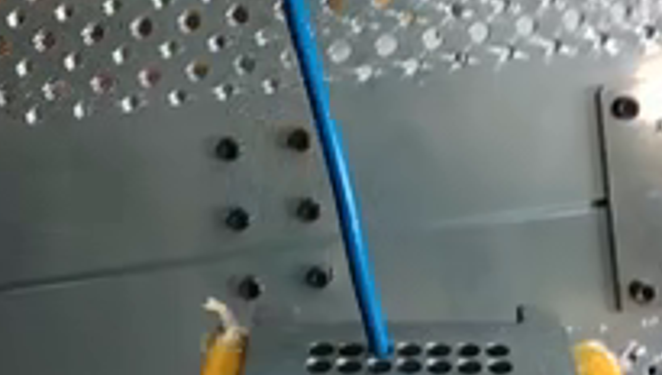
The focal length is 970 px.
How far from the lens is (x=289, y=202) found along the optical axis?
420mm

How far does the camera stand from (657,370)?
42.6cm

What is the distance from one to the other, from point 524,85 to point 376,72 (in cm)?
6.4

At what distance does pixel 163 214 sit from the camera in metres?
0.423

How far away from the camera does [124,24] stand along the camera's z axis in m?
0.414

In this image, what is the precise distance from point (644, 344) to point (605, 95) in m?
0.112

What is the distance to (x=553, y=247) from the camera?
0.419 meters

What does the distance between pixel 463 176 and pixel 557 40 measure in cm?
7.0

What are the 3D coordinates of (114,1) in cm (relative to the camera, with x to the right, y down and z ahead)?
(-8.9, -7.7, 41.5)

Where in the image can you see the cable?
(314,53)

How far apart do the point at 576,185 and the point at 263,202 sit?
13.6 cm

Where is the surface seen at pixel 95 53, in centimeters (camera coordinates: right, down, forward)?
(-9.8, -5.6, 41.6)

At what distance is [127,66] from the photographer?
416 mm

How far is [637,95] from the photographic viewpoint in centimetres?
40.7

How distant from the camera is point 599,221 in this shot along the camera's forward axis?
0.416 metres
